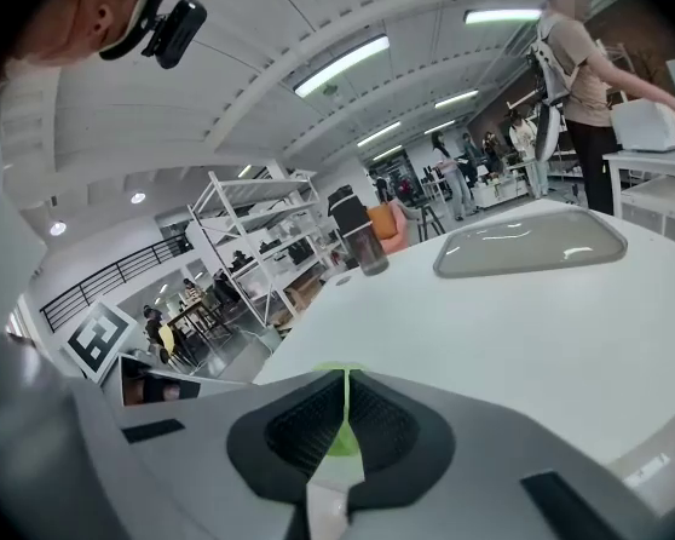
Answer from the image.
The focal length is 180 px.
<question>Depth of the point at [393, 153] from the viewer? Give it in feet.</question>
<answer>16.2 feet</answer>
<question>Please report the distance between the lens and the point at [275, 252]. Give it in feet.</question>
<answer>6.3 feet</answer>
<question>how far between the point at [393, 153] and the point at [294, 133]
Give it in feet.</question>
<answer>10.5 feet</answer>
